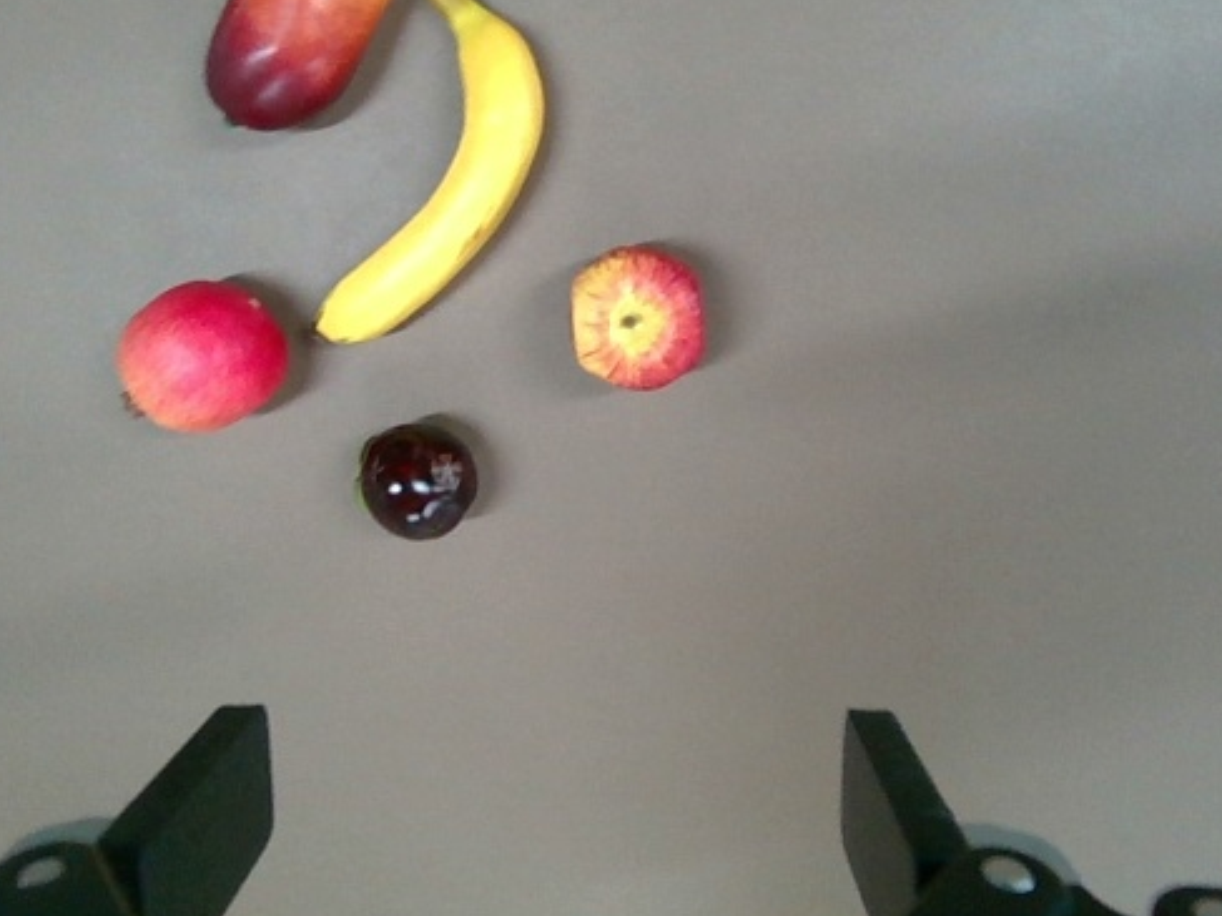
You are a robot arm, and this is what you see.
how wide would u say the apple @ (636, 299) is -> The apple @ (636, 299): about 6.2 centimetres.
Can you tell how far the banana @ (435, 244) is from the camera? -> Roughly 48.2 centimetres from the viewpoint.
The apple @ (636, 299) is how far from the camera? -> Around 45.7 centimetres.
